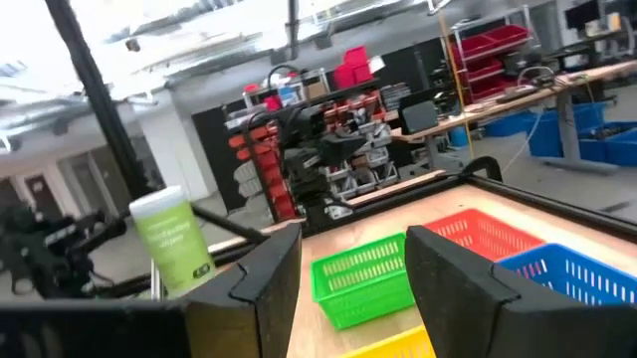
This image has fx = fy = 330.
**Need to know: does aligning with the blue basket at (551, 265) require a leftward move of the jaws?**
no

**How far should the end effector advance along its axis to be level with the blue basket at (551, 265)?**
18.9 cm in the pointing direction.

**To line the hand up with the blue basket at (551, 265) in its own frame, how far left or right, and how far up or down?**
It's 23.2 cm right and 14.4 cm down in the gripper's frame.

